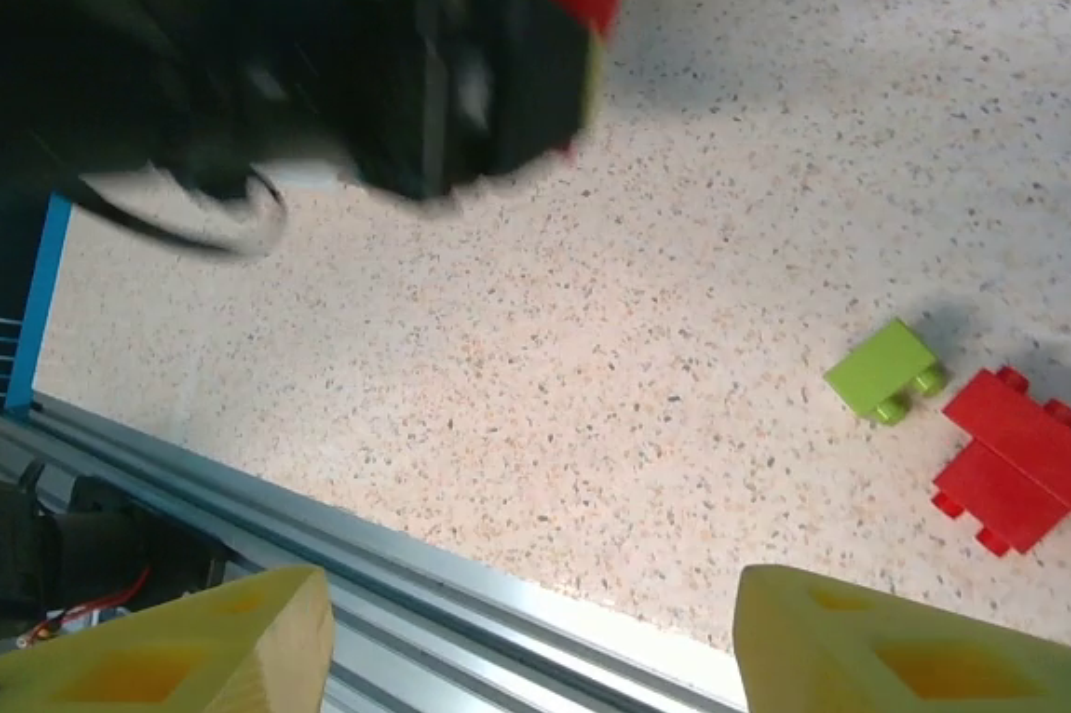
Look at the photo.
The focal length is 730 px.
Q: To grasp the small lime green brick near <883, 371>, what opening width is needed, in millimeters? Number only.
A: 32
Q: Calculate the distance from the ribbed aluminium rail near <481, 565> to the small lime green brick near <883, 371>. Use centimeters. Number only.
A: 20.9
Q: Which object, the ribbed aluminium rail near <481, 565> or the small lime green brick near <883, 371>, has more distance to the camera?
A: ribbed aluminium rail
